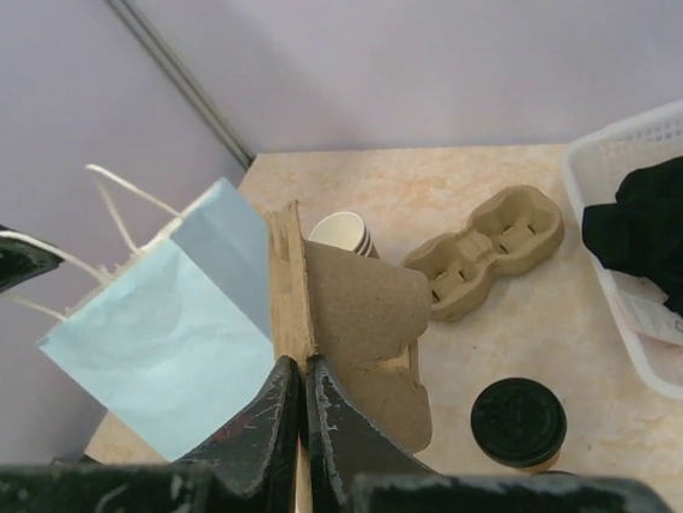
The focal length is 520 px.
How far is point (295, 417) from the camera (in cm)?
11.0
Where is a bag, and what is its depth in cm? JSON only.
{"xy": [161, 344], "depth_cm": 42.0}
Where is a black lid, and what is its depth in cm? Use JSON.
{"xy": [518, 414], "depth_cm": 50.6}
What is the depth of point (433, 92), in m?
0.814
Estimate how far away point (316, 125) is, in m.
1.000
